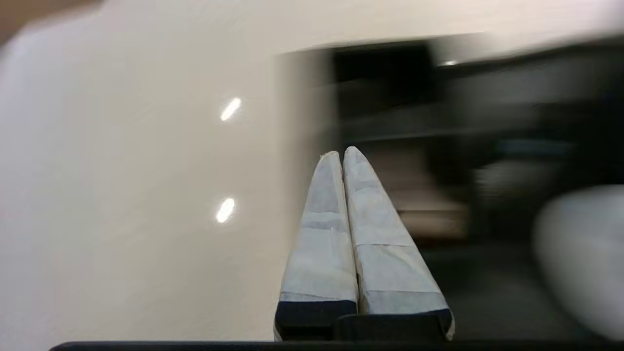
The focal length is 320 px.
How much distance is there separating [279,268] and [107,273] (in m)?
0.20

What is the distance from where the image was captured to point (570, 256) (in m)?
0.24

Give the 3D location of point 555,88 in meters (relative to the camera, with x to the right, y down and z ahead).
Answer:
(0.218, -0.081, 0.282)

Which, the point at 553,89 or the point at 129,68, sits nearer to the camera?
the point at 553,89

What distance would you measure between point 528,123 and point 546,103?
0.03 meters

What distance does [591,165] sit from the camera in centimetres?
25.3

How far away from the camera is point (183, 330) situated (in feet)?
0.98

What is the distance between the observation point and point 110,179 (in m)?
0.40

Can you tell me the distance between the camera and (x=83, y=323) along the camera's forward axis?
33.3 cm

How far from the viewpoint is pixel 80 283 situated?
352 mm

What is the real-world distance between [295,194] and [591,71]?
0.29m

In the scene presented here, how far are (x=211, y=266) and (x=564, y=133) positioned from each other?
0.34m

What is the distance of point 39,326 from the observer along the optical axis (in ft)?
1.14

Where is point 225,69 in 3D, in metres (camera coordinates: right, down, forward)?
(-0.114, -0.143, 0.413)

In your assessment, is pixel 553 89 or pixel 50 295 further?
pixel 50 295

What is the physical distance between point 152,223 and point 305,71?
24.7cm

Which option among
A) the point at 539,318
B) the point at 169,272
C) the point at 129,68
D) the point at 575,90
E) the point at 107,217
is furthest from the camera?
the point at 129,68

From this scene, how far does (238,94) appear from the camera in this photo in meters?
0.39

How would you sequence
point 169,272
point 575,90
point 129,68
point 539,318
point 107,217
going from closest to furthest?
point 539,318 < point 575,90 < point 169,272 < point 107,217 < point 129,68

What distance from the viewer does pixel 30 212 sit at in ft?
1.37

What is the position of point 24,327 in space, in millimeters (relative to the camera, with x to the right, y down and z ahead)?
(-323, 166, 352)

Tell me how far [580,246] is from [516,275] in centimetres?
5.2
